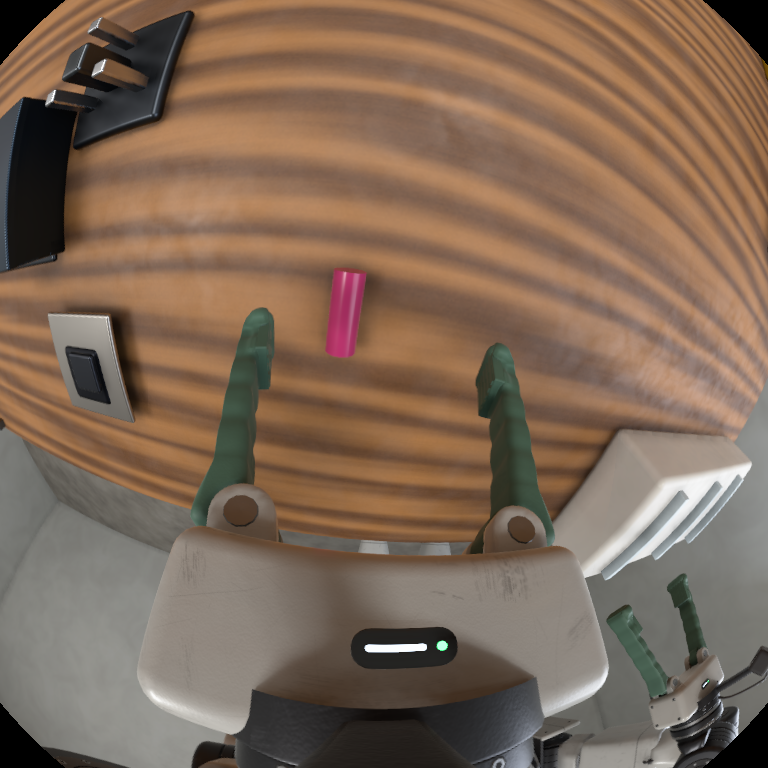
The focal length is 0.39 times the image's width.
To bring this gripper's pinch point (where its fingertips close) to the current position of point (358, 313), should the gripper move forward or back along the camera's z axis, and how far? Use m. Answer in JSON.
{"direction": "forward", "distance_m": 0.059}

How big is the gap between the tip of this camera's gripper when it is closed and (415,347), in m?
0.101

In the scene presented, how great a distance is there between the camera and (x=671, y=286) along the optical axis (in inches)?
9.20

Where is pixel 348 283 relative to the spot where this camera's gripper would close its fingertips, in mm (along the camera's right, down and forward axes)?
(-25, -53, 40)

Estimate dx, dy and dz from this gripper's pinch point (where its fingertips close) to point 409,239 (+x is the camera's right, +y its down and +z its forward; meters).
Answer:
(0.023, -0.095, 0.048)

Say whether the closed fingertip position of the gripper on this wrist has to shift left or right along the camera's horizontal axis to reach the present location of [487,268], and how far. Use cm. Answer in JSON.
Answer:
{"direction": "right", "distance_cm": 9.1}

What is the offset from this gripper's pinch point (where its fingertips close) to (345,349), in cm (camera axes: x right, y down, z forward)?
(-2.9, -0.6, 6.8)

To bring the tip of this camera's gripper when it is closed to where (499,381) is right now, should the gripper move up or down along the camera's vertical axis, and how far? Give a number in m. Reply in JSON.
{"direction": "down", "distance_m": 0.021}

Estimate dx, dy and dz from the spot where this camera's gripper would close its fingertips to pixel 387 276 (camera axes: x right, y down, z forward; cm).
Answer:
(0.5, -6.7, 6.3)

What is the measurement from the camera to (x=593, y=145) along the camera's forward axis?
169 mm

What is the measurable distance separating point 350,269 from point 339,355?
7.1 cm

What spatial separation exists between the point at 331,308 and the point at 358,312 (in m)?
0.022

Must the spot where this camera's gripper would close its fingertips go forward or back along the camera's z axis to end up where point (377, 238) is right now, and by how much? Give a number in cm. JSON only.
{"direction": "forward", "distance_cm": 4.7}

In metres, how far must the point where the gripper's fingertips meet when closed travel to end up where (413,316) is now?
0.093

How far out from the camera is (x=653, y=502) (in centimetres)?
24.7

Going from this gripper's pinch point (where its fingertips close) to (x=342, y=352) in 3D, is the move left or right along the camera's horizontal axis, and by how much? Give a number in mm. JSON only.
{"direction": "left", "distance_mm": 32}

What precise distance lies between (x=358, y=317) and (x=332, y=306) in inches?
0.91

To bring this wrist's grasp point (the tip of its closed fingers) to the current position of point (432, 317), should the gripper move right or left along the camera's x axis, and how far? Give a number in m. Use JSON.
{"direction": "right", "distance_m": 0.045}

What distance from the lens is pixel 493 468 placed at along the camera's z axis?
4.67 inches

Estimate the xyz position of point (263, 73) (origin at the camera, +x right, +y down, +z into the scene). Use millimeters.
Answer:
(-100, -258, 139)
